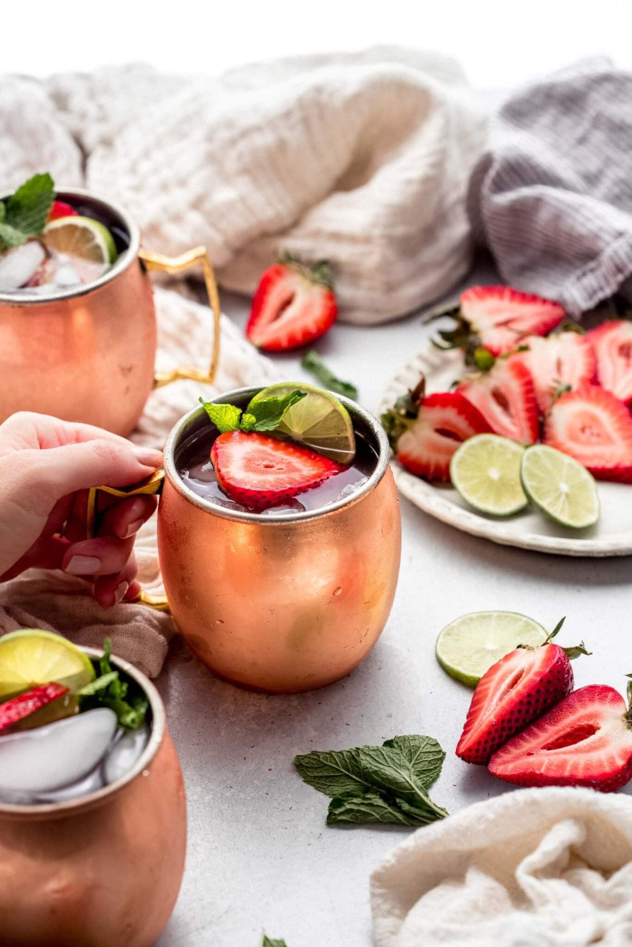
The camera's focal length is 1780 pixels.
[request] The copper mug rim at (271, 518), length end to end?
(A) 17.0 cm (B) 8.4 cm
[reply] B
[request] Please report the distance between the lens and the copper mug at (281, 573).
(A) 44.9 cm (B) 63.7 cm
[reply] B
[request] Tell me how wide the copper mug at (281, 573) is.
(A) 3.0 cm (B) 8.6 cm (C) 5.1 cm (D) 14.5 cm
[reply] B
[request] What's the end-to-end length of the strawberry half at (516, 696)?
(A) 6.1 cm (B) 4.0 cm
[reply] A
